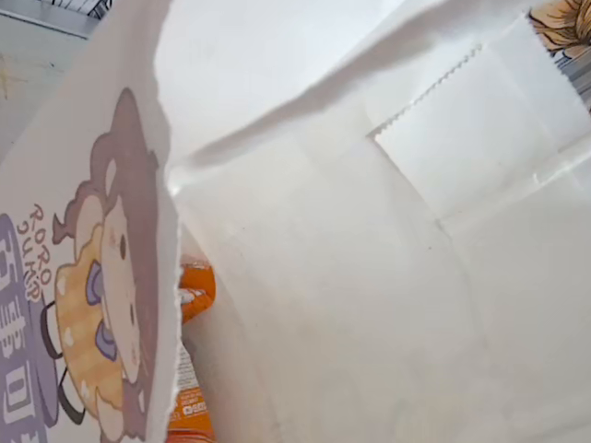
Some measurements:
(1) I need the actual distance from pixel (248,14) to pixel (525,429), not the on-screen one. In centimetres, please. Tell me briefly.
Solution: 15.9 centimeters or so.
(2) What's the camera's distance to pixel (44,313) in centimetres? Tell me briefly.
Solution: About 14.3 centimeters.
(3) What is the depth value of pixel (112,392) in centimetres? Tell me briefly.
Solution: 11.4 centimeters.
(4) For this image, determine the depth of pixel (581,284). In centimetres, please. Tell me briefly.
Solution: 21.6 centimeters from the camera.
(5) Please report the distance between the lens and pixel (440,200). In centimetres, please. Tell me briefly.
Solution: 23.2 centimeters or so.
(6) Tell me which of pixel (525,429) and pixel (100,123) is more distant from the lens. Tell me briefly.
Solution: Probably pixel (525,429).
